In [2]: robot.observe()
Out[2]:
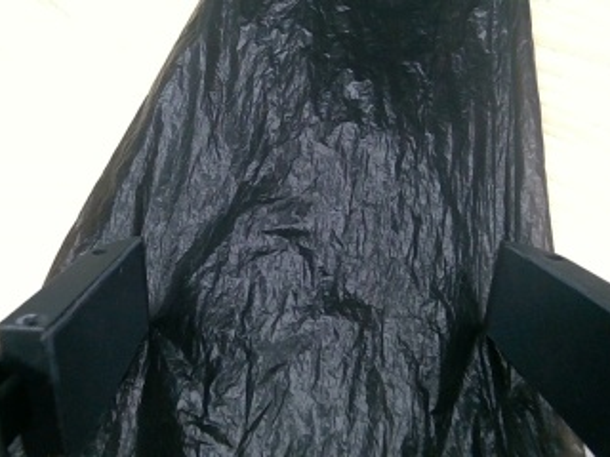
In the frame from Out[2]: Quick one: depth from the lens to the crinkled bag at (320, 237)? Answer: 98 mm
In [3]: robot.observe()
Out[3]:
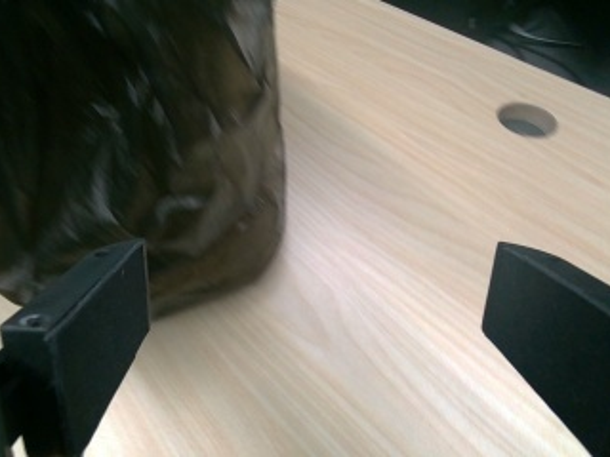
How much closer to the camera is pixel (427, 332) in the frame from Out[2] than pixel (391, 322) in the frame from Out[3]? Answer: 165 mm
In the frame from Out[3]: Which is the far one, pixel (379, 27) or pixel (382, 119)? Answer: pixel (379, 27)
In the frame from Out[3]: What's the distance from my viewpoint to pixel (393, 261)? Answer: 282 mm
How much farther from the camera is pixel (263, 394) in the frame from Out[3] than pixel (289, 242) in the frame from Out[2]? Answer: 130 mm
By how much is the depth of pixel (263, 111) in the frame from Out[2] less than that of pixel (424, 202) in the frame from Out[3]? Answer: 198 mm
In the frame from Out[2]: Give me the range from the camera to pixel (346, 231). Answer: 99 mm
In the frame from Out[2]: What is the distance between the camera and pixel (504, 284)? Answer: 86 mm
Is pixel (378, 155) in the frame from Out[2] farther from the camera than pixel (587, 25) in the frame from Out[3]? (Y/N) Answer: N
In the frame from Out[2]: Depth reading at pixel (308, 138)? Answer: 112 mm
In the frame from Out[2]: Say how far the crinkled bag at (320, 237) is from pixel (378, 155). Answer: 29 mm
